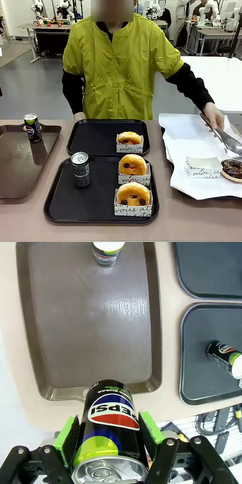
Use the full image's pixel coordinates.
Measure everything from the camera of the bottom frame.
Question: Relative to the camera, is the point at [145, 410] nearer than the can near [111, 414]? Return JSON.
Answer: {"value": false}

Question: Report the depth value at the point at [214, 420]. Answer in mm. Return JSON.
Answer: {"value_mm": 692}

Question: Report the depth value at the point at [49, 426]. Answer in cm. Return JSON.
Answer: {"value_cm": 46}

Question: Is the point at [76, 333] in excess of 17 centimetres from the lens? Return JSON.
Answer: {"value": true}

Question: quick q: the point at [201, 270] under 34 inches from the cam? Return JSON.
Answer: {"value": true}

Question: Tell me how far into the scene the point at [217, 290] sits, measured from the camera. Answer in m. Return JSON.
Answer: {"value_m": 0.37}

